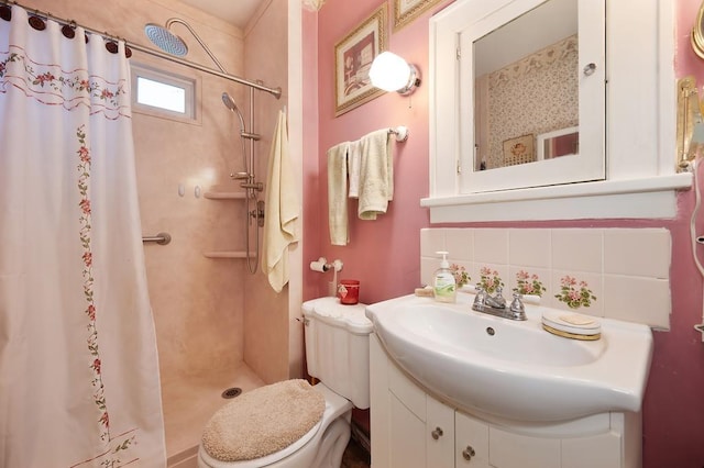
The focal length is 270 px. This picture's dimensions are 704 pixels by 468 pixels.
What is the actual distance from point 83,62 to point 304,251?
117 centimetres

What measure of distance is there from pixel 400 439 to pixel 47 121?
1.60 meters

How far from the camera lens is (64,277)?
3.34 ft

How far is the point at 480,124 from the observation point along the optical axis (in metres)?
0.93

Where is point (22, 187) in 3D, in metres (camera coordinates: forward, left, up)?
(0.93, 1.14, 0.16)

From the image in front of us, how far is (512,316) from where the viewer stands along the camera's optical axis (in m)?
0.72

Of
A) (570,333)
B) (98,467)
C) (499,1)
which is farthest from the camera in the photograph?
(98,467)

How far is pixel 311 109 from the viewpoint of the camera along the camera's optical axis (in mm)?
1550

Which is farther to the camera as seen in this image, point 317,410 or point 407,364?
point 317,410

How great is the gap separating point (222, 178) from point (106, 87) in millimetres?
912

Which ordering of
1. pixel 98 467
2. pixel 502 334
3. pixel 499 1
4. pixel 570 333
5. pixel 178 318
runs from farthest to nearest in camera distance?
1. pixel 178 318
2. pixel 98 467
3. pixel 499 1
4. pixel 502 334
5. pixel 570 333

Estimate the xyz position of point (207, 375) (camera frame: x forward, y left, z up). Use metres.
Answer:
(1.87, 1.01, -0.99)

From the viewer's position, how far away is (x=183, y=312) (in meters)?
1.82

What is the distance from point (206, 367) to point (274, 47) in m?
2.15

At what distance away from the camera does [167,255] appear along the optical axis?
1768mm

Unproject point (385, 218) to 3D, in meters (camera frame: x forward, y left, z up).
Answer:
(1.20, -0.15, 0.07)

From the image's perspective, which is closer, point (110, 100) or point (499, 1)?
point (499, 1)

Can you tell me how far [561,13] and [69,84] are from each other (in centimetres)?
169

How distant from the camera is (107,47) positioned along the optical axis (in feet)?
3.59

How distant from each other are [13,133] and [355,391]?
4.89 feet

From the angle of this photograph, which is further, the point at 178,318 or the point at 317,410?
the point at 178,318

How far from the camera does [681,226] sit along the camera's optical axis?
573mm

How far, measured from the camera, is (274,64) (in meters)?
1.58
